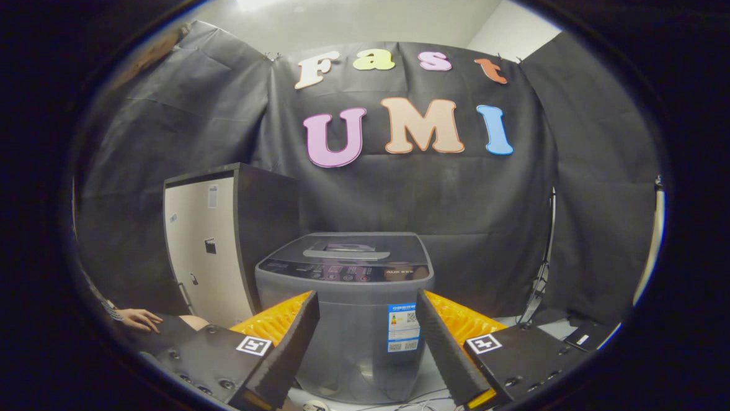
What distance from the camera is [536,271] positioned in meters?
0.700

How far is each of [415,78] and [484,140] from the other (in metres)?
0.465

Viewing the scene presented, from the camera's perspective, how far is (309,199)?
2.884 ft

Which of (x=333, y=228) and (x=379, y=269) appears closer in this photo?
(x=379, y=269)

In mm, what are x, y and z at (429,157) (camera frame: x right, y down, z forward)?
(255, -222, 762)

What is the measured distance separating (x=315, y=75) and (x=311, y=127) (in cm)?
38.9

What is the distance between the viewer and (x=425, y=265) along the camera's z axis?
0.389m

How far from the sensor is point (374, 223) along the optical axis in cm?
81.2

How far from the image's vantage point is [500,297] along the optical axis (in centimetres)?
72.8

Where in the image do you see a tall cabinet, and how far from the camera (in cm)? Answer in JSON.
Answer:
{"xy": [209, 256], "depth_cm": 36.6}

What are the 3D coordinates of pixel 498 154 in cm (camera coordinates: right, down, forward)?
(57.7, -26.1, 72.1)

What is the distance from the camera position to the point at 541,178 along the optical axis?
2.247 ft

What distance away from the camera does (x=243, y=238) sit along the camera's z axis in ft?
1.197

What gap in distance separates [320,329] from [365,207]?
575 millimetres

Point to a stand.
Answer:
[544,274]

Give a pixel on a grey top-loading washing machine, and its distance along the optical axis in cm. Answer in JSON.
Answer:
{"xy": [348, 305], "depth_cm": 31.6}

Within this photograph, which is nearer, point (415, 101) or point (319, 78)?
point (415, 101)

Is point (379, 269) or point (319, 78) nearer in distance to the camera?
point (379, 269)

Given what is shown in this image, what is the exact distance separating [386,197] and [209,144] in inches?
32.22

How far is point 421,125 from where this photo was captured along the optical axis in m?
0.740
